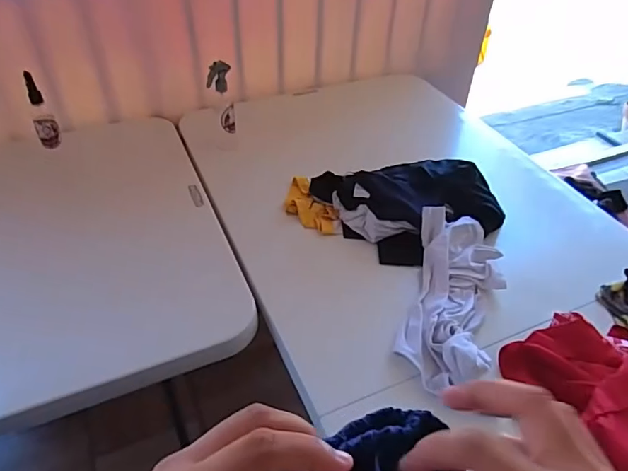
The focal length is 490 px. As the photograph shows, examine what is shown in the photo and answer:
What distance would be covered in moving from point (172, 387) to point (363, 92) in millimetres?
1005

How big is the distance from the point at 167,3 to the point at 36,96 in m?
0.367

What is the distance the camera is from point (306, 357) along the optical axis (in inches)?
35.81

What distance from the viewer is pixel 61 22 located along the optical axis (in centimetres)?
103.4

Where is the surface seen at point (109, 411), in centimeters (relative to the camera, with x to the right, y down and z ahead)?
(-52.3, 44.8, 124.3)

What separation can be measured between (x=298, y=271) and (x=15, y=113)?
0.778 metres

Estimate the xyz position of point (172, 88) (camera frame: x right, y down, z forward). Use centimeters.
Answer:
(-36.5, -38.2, 124.5)

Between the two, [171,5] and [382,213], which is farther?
[171,5]

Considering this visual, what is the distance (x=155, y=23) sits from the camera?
1.138 metres

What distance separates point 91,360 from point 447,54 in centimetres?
170.7

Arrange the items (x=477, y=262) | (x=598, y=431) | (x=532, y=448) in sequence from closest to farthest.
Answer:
(x=532, y=448) < (x=598, y=431) < (x=477, y=262)

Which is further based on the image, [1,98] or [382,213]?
[1,98]

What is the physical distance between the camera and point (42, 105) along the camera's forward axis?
1.059m

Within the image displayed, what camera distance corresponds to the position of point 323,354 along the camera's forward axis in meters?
0.912

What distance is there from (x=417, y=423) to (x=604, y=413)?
19.94 inches

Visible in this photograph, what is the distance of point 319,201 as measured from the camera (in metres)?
1.006

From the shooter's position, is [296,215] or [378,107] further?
[378,107]

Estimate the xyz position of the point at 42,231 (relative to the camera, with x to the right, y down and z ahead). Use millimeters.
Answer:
(-852, -12, 1510)

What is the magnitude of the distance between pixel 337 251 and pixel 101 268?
3.539ft

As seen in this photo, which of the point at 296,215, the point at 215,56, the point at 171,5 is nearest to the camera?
the point at 296,215

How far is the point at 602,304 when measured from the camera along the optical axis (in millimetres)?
855

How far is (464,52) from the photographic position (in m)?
1.536

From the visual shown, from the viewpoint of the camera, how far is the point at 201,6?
1165 millimetres
